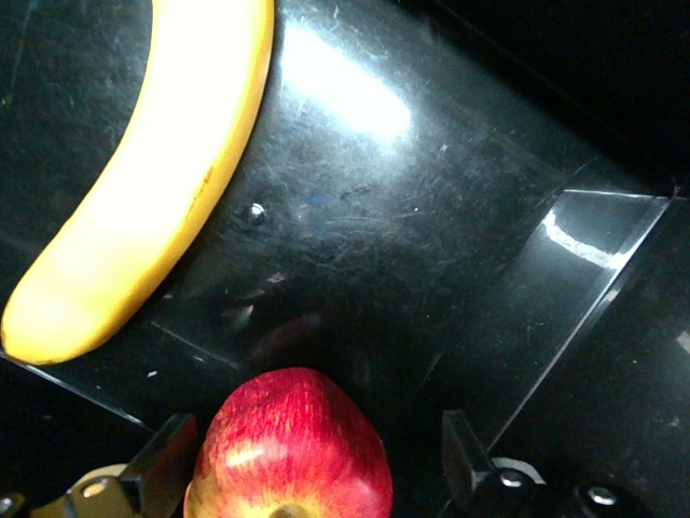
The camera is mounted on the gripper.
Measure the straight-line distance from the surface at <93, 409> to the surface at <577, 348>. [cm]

21.2 cm

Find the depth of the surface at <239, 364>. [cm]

18.3 cm

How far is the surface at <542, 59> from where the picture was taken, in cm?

15.4 cm

